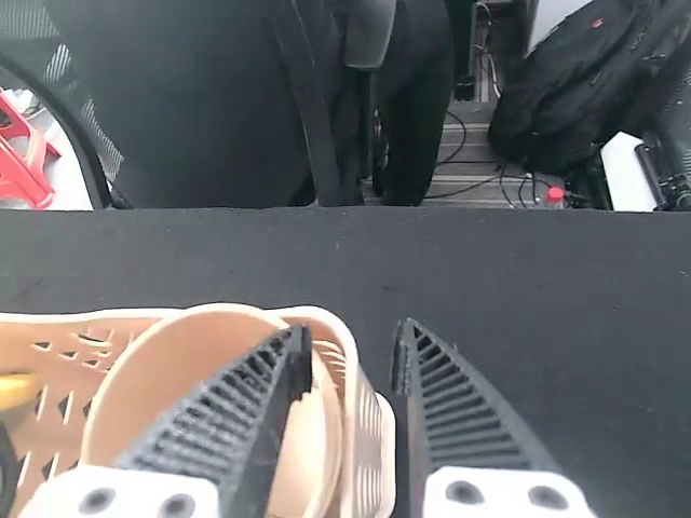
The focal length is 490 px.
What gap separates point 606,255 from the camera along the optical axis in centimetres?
32.1

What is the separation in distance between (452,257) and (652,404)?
0.142 m

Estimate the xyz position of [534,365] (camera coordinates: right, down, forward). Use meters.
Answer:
(0.116, 0.067, 0.291)

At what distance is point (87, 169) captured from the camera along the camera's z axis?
0.673 meters

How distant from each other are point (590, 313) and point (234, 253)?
0.249m

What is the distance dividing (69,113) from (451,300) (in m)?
0.555

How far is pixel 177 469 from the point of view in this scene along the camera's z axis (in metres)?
0.083

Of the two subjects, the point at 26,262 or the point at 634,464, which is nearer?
the point at 634,464

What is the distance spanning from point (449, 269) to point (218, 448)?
268 mm

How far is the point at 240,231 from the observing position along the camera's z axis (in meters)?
0.388

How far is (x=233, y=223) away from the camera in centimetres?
39.3

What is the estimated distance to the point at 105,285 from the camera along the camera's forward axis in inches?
14.89

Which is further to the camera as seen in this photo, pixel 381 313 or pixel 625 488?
pixel 381 313

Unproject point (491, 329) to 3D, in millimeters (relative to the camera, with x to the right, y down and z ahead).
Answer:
(96, 48, 308)

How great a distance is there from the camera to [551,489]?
7.5cm

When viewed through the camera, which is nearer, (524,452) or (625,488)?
(524,452)

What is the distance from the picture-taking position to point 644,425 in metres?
0.262
